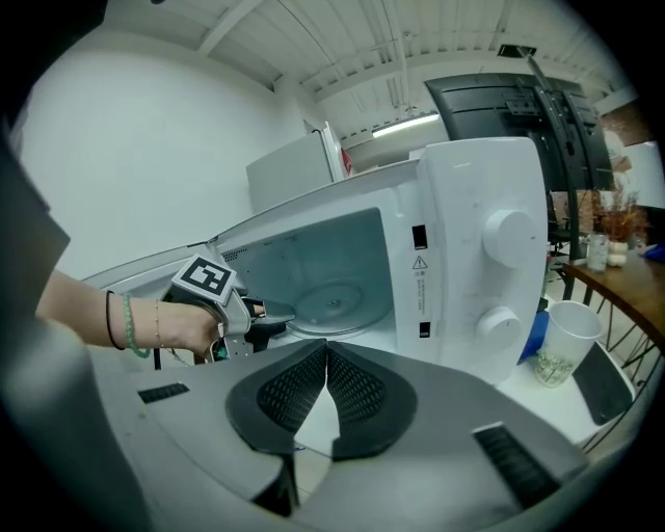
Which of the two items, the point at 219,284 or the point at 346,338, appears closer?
the point at 219,284

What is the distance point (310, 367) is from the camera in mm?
83

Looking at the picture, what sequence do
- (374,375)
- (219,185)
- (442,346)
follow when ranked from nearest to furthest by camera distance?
(374,375)
(442,346)
(219,185)

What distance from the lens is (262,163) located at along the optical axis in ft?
2.621

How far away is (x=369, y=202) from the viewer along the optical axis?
0.468 ft

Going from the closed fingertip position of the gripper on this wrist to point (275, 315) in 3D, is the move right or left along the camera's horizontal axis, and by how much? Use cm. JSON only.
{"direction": "left", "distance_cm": 8.2}

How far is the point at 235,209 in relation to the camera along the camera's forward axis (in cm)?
83.2

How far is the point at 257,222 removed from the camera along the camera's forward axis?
0.662ft

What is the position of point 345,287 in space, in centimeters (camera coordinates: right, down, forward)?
(3.8, 6.7, 44.3)

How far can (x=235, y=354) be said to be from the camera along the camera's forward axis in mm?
149

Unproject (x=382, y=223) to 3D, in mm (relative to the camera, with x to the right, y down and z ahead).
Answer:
(49, -38, 144)

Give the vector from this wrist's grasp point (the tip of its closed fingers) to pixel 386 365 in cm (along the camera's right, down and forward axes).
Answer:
(3.5, -0.1, -3.6)

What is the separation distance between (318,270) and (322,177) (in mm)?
528

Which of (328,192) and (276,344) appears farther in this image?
(276,344)

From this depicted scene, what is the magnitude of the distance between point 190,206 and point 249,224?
74.5 cm

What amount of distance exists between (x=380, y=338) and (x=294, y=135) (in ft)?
6.159

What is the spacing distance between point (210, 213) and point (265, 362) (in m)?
0.934

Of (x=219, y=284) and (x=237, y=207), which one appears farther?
(x=237, y=207)

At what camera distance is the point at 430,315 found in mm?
149

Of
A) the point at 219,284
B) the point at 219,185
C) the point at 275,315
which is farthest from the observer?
the point at 219,185

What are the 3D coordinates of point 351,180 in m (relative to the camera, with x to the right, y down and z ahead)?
(0.019, -0.081, 0.142)

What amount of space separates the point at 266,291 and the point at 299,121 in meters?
1.808

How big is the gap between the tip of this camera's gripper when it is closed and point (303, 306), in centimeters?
29.6

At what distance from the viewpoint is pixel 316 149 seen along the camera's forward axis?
711 mm

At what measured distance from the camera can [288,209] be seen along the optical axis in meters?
0.177

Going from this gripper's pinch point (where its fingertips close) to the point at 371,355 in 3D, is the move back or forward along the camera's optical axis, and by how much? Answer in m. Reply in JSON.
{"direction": "back", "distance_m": 0.026}

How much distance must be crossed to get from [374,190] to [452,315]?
0.132 m
